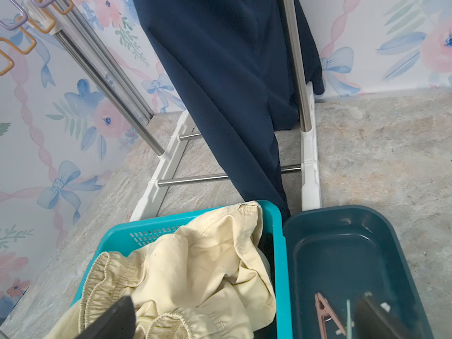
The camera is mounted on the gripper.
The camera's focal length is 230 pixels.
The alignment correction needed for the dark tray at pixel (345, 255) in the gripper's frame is 0.153 m right and 0.186 m down.
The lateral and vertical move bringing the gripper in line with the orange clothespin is 0.107 m right and 0.225 m down.
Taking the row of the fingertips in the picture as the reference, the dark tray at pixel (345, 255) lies above it.
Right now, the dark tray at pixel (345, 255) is 0.328 m from the gripper tips.
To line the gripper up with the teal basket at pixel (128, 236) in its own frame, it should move 0.239 m left and 0.207 m down.
